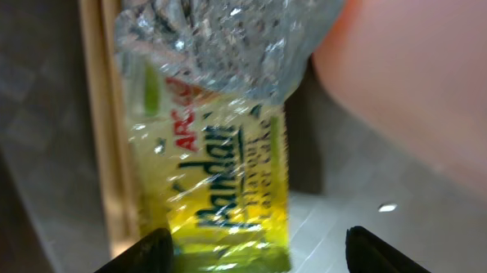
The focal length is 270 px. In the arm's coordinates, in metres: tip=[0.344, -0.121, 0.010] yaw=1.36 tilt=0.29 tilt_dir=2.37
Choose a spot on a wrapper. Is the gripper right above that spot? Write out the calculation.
Wrapper: at (207, 136)
Going straight down, the gripper lands at: (254, 232)
Offset right in the picture ≈ -0.016 m
Offset up in the picture ≈ 0.037 m
Picture right, in the arm's axes = (cos(yaw), sin(yaw)) = (cos(1.36), sin(1.36)) = (0.209, 0.978)
Picture up, in the arm's axes = (-sin(yaw), cos(yaw)) = (-0.978, 0.209)
Move = offset right · picture right + offset up · picture up = -0.016 · (0.209, 0.978) + 0.037 · (-0.978, 0.209) = (-0.040, -0.008) m
Goal = tip + move = (0.344, -0.121) + (-0.040, -0.008) = (0.304, -0.129) m
Distance to move = √((-0.040)² + (-0.008)²) = 0.041 m
Lined up (within 0.02 m)? 0.041 ≥ 0.02, so no
